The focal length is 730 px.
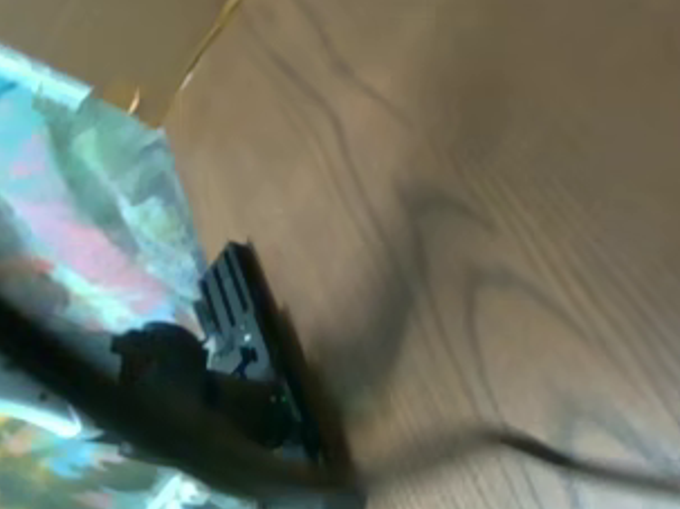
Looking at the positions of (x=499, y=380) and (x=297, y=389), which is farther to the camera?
(x=297, y=389)

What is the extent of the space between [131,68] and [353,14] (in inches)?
14.59

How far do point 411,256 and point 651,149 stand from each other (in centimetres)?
18.6

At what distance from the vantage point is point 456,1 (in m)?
0.59

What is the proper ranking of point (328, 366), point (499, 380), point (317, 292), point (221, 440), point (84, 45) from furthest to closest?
1. point (84, 45)
2. point (317, 292)
3. point (328, 366)
4. point (221, 440)
5. point (499, 380)

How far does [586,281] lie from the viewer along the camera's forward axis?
0.43 m

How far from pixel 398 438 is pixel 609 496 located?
0.500ft

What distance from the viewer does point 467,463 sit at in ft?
1.48

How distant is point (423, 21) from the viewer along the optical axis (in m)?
0.62

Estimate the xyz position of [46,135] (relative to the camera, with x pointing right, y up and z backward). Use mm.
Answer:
(-400, 162, -965)

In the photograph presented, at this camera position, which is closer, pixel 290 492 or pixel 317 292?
pixel 290 492

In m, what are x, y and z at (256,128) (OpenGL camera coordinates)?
(-0.091, 0.137, -0.782)

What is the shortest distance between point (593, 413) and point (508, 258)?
0.374ft

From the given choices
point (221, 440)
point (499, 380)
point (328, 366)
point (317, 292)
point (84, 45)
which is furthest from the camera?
point (84, 45)

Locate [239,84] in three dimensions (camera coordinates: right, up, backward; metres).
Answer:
(-0.120, 0.201, -0.844)

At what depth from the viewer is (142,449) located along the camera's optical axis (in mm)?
485

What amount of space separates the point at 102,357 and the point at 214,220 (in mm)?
316

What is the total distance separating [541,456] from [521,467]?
0.58 inches

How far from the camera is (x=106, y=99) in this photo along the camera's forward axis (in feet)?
3.14

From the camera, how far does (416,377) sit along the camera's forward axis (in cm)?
50.3

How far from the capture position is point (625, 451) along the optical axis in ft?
1.26

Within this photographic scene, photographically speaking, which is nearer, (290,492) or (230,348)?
(290,492)

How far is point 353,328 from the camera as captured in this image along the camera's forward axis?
1.861 ft
